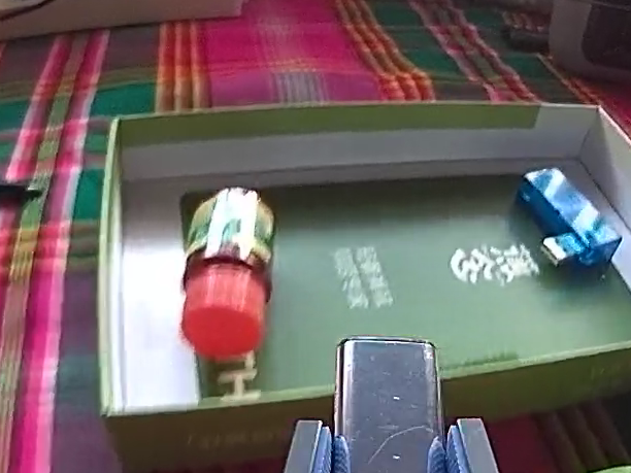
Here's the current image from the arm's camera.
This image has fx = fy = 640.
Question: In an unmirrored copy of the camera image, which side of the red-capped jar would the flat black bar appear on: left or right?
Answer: Right.

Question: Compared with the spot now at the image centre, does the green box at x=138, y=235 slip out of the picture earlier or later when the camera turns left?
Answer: Later.

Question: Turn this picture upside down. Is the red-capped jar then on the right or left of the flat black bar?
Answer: Right.

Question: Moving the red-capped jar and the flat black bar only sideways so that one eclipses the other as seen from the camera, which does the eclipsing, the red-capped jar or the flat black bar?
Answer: The flat black bar.

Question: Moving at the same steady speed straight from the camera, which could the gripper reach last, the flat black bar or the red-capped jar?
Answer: The red-capped jar.

